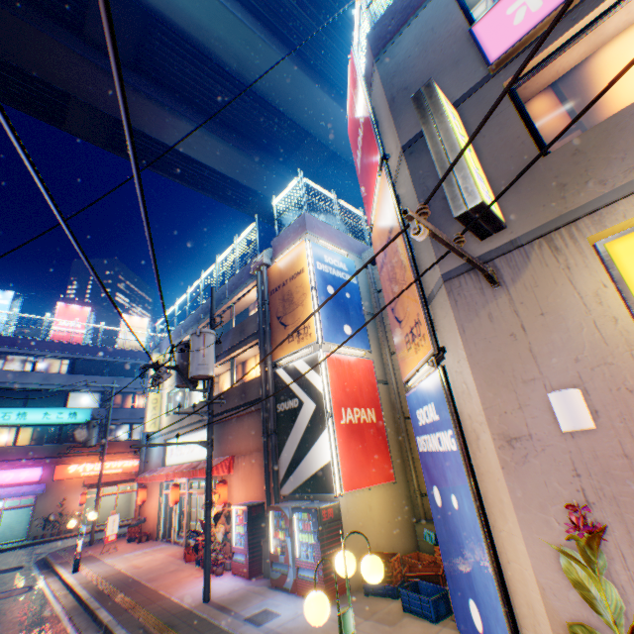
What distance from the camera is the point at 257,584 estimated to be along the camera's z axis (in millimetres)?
9555

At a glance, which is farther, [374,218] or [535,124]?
[374,218]

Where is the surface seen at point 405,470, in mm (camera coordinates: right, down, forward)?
(3236, 5586, 11570)

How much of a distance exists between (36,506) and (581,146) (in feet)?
122

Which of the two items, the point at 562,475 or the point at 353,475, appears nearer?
the point at 562,475

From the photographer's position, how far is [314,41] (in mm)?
18984

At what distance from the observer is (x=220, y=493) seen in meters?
12.3

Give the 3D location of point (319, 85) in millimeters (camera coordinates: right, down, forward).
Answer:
(157, -14685, 20125)

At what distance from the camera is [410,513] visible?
10898mm

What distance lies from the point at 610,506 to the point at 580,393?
1160 millimetres

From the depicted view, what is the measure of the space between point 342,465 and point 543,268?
777 cm

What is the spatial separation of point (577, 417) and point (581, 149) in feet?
11.1

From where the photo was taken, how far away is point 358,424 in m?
10.7

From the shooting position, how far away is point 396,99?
6754mm

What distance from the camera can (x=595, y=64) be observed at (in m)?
4.68

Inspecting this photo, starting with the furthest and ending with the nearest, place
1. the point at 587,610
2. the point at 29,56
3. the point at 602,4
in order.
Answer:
the point at 29,56
the point at 602,4
the point at 587,610

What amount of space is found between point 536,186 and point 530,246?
859 millimetres

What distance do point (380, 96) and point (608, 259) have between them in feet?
19.8

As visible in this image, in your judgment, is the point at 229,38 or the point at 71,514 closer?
the point at 229,38

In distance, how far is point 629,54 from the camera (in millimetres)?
4406

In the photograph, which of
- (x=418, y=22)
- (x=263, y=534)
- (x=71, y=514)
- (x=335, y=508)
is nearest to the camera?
(x=418, y=22)

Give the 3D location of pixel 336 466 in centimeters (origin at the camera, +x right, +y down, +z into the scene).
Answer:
(57, 441, 938)

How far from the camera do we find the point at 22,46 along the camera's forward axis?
1633cm
